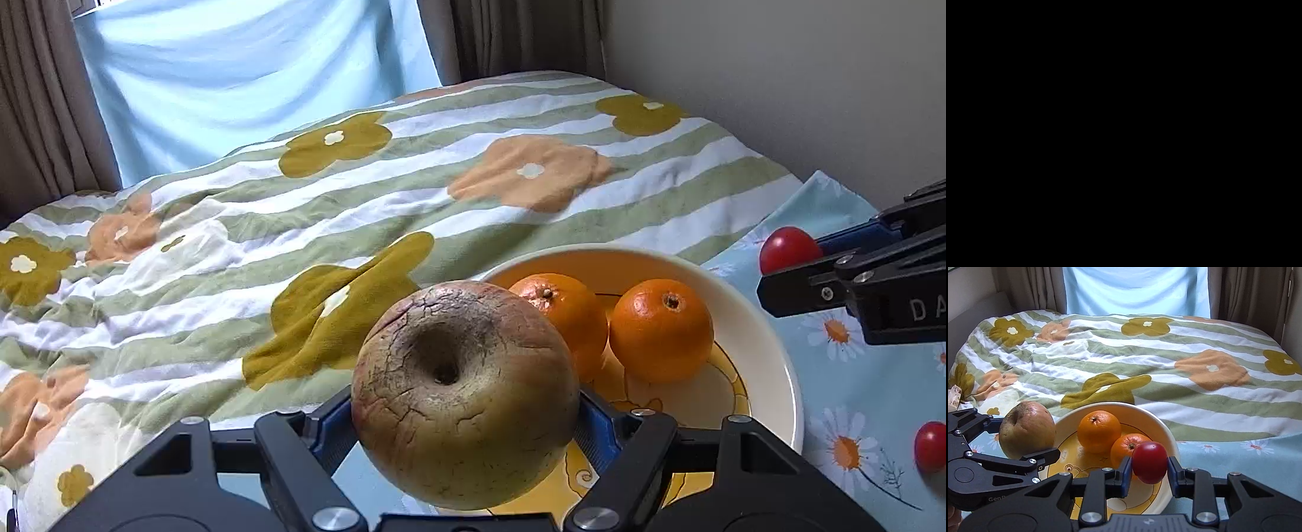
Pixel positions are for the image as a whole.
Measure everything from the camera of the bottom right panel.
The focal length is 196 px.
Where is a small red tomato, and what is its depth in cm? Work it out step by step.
Position in the image: (1150, 463)
Edges: (1150, 441), (1150, 484)
Size in pixels = 484 - 441 = 43 px
Real size ~ 3.2 cm
Distance from the camera = focal length * real size / size in pixels = 196 * 3.2 / 43 = 14.6 cm
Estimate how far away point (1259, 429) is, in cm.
49.5
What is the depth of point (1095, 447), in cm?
24.8
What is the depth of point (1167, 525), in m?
0.054
